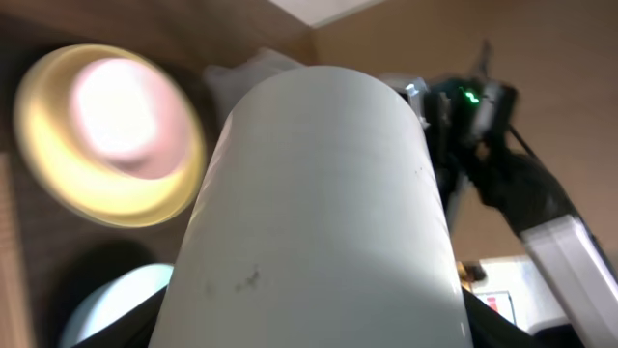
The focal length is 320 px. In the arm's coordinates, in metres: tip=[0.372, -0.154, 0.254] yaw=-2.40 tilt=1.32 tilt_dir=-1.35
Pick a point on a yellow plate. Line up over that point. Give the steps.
Yellow plate: pixel (126, 201)
Where the gripper would land: left of the image
Offset right in the image: about 0.085 m
Offset up in the image: about 0.118 m
Image right, in the arm's axes = (cos(yaw), sin(yaw)) = (cos(-2.40), sin(-2.40)) = (-0.737, -0.675)
Image up, in the arm's axes = (-sin(yaw), cos(yaw)) = (0.675, -0.737)
Move = offset right * image right + offset up * image up = 0.085 * (-0.737, -0.675) + 0.118 * (0.675, -0.737) = (0.017, -0.144) m
Goal = tip + move = (0.372, -0.154) + (0.017, -0.144) = (0.389, -0.298) m
Length of the move = sqrt(0.017^2 + (-0.144)^2) = 0.145 m
Already lined up (within 0.02 m)? 0.145 >= 0.02, so no
